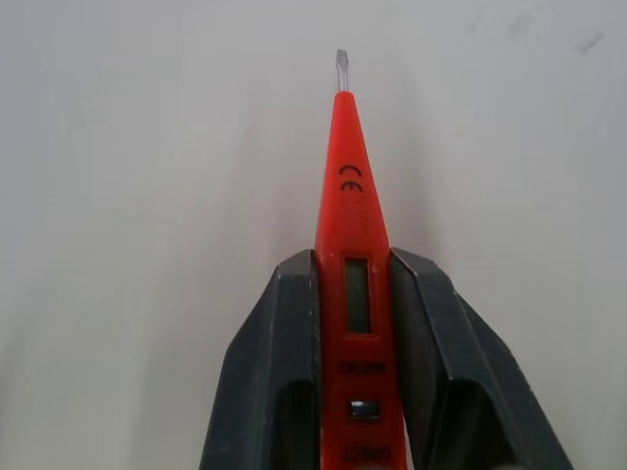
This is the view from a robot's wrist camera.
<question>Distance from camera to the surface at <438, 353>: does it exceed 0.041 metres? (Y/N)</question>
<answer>Y</answer>
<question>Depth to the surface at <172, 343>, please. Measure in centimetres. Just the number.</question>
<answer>9.9</answer>
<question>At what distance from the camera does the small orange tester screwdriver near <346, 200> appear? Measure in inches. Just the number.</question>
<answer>3.6</answer>
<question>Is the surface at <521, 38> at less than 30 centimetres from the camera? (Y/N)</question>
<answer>Y</answer>
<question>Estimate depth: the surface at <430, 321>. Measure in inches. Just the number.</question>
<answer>2.6</answer>
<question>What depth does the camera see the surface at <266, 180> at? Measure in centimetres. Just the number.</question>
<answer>12.7</answer>
